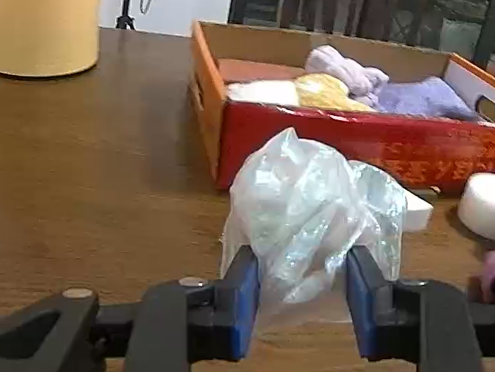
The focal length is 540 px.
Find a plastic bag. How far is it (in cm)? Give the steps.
Location: (306, 204)
Edges: (304, 320), (321, 143)
Apparent size = √((321 - 304)² + (320 - 143)²) = 178 px
Physical size ≈ 5.0 cm
Distance from the camera = focal length · physical size / apparent size = 540 · 5.0 / 178 = 15.2 cm
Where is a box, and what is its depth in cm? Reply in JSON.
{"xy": [421, 152], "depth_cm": 42.0}
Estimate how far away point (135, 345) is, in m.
0.076
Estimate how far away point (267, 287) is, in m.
0.131
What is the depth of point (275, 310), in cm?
13.3
